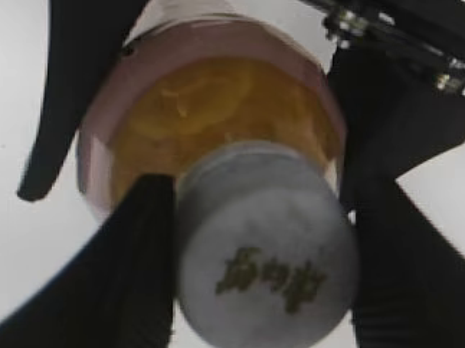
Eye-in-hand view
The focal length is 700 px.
Operator: Measure the gap from the fingertips to the cap @ (x=267, y=268).
Robot: 0.5in.
